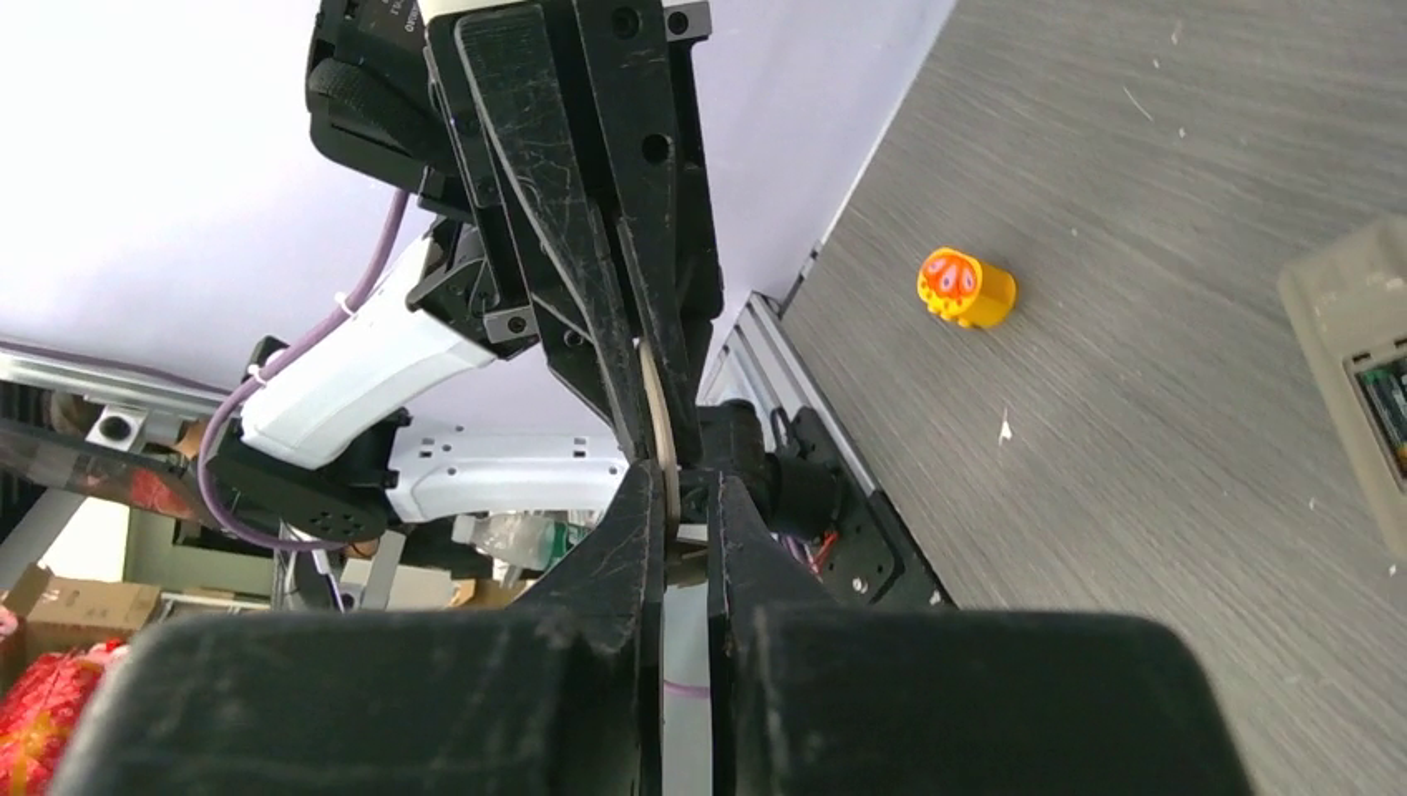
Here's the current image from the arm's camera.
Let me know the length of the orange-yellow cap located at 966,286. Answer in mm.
69mm.
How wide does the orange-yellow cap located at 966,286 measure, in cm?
4.3cm.
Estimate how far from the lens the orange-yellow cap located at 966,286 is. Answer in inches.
18.3in.
